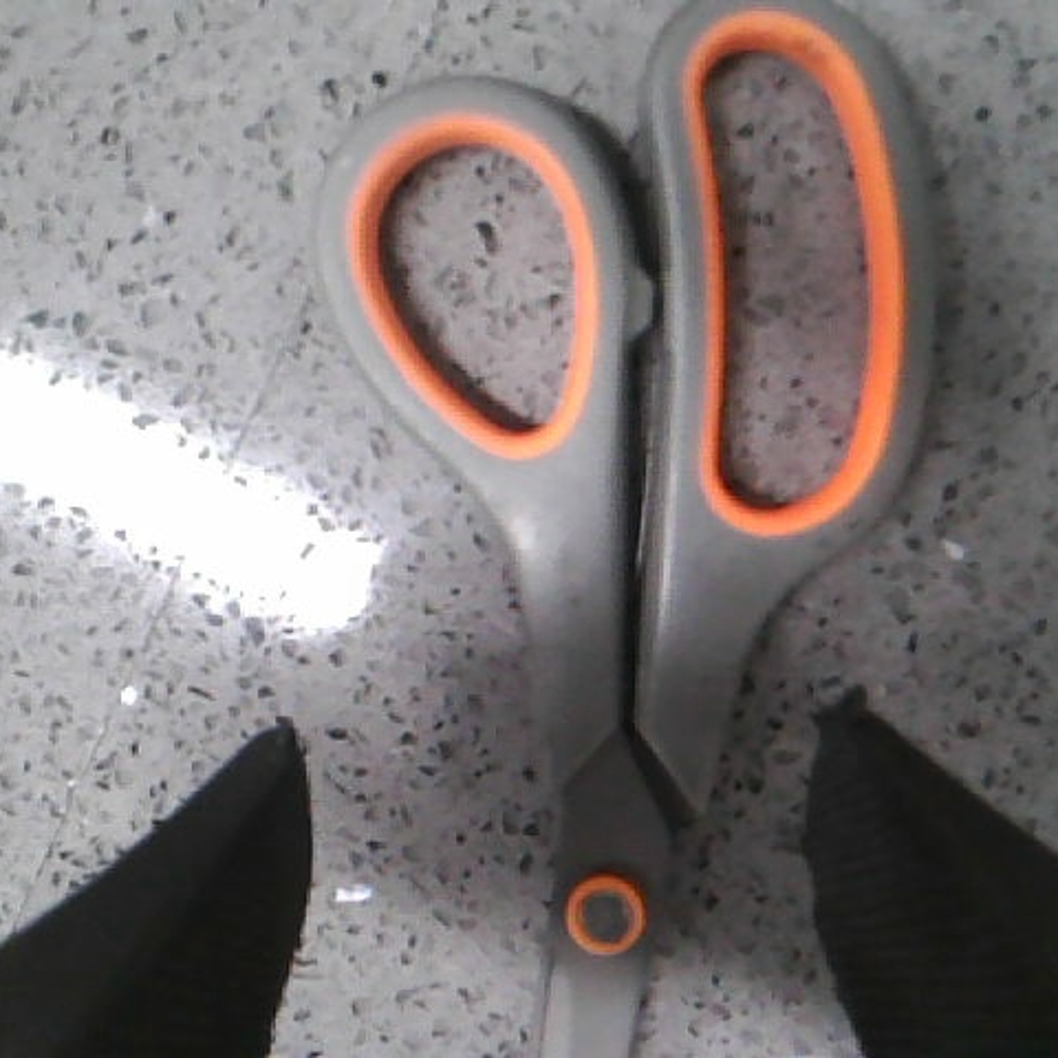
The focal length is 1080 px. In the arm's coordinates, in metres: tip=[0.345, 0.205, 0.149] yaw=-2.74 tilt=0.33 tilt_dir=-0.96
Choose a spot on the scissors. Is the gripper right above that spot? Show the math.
Scissors: pixel (642, 640)
Going straight down, the gripper lands at: (583, 741)
Error right in the image: about 0.009 m
Error up in the image: about 0.013 m
Image right, in the arm's axes = (cos(yaw), sin(yaw)) = (cos(-2.74), sin(-2.74)) = (-0.920, -0.391)
Image up, in the arm's axes = (-sin(yaw), cos(yaw)) = (0.391, -0.920)
Move = error right * image right + error up * image up = 0.009 * (-0.920, -0.391) + 0.013 * (0.391, -0.920) = (-0.003, -0.015) m
Goal = tip + move = (0.345, 0.205) + (-0.003, -0.015) = (0.342, 0.190) m
Distance to move = sqrt((-0.003)^2 + (-0.015)^2) = 0.015 m
Lined up (within 0.02 m)? 0.015 < 0.02, so yes
